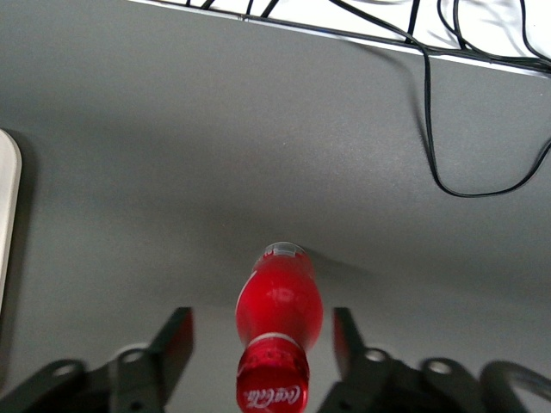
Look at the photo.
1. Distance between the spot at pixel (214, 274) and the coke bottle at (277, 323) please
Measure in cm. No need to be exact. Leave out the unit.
17
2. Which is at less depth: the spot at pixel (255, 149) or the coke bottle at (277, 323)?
coke bottle at (277, 323)
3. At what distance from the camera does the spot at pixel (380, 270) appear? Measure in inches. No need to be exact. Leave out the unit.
12
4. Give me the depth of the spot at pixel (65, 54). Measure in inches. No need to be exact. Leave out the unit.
12
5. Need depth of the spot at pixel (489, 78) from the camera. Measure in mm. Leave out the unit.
291
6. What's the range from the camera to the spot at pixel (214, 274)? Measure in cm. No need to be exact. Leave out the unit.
30
